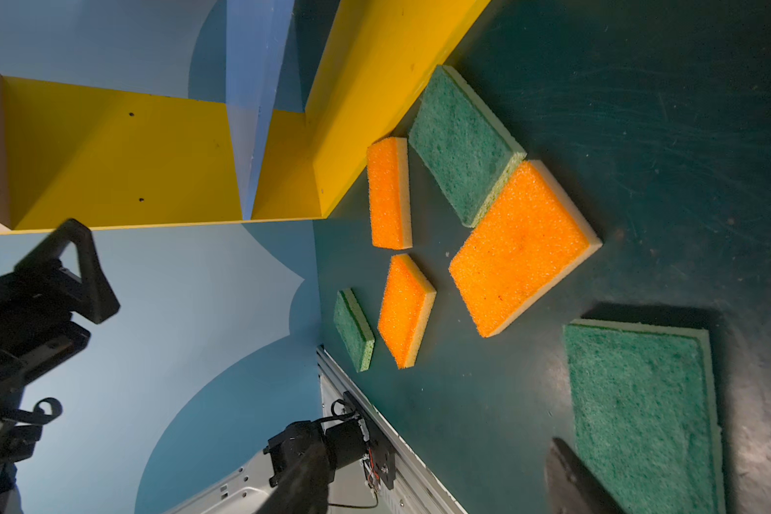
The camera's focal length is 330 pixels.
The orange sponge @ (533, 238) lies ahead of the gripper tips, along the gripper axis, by 14 cm.
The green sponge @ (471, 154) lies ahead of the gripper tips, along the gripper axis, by 20 cm.
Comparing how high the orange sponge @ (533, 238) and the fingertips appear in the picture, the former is higher.
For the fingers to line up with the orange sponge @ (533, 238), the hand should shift 7 cm right.
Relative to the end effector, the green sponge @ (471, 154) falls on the right.
